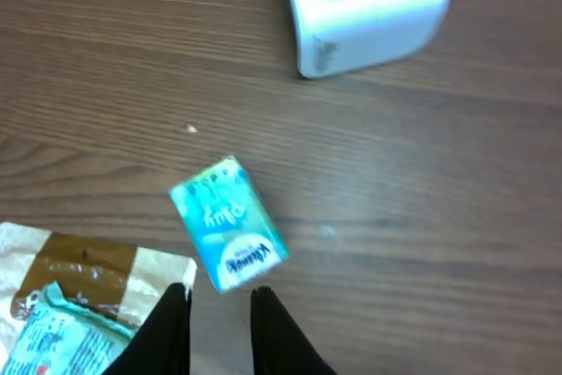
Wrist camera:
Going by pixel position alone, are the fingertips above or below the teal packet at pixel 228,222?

The fingertips appear below the teal packet at pixel 228,222 in the shot.

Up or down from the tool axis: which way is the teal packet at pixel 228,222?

Go down.

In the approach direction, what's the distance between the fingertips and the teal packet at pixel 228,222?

About 5.0 inches, forward only.

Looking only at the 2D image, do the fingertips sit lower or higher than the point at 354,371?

The fingertips are higher in the 2D image.

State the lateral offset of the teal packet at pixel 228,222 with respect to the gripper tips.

Something like 0.1 inches left.

